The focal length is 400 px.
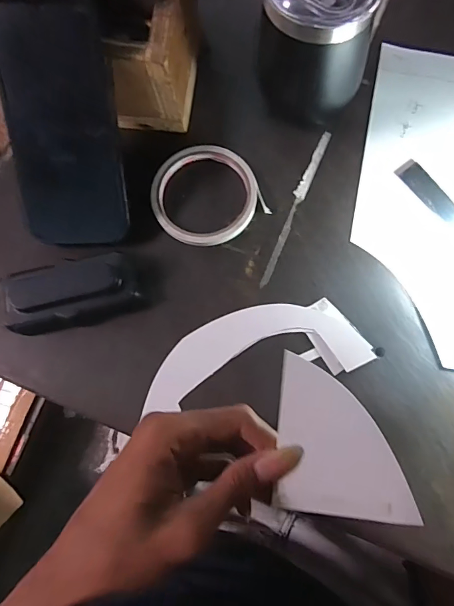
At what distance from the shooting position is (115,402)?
327 mm

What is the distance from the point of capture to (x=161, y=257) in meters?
0.346

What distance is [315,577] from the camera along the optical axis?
0.408 metres

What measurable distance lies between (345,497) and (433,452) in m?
0.113

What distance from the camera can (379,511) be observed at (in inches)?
8.66

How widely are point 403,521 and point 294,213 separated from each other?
246 mm

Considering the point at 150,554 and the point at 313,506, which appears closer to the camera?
the point at 150,554

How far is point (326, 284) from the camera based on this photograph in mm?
331

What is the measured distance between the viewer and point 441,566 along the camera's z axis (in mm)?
271

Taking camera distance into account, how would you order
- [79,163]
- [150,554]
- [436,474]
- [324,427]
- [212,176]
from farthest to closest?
[212,176]
[79,163]
[436,474]
[324,427]
[150,554]

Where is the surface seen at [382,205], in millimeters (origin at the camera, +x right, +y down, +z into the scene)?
(139, -86, 345)

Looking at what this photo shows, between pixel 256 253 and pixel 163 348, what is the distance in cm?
11.2

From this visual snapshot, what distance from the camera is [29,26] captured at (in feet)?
0.994

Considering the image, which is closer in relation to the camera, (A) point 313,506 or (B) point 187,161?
(A) point 313,506

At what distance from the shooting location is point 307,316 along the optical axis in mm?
325

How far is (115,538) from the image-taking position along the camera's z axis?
7.71 inches

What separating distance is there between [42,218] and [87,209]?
0.120 ft

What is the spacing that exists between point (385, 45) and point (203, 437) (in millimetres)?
402

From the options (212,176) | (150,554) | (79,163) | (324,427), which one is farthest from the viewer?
(212,176)

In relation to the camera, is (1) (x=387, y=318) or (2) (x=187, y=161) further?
(2) (x=187, y=161)

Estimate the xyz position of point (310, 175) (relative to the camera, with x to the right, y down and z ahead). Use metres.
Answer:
(0.076, -0.115, 0.358)

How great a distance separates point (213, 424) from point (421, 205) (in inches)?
10.41

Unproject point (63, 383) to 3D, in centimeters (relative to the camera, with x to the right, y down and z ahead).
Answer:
(-13.2, 6.6, 33.9)
